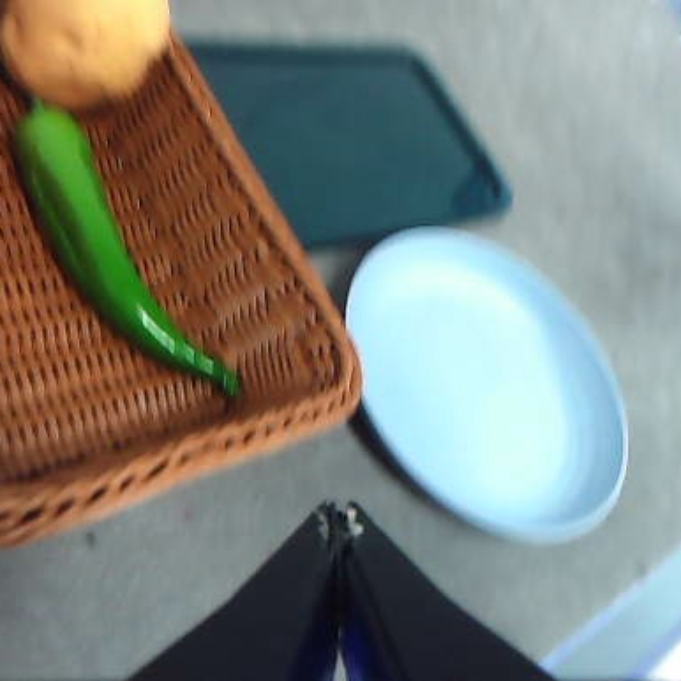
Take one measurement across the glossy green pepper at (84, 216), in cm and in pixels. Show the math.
True size ≈ 13.4 cm
Endpoints: (23, 120), (181, 370)
Size in pixels = √((181 − 23)² + (370 − 120)²) = 296 px
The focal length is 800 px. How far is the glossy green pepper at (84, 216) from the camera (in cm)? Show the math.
Depth = focal length × true size ÷ size in pixels = 800 × 13.4 ÷ 296 = 36.2 cm
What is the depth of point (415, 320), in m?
0.486
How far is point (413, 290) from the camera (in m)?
0.499
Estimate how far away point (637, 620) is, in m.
0.458
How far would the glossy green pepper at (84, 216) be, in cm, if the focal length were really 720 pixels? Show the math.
Depth = focal length × true size ÷ size in pixels = 720 × 13.4 ÷ 296 = 32.6 cm
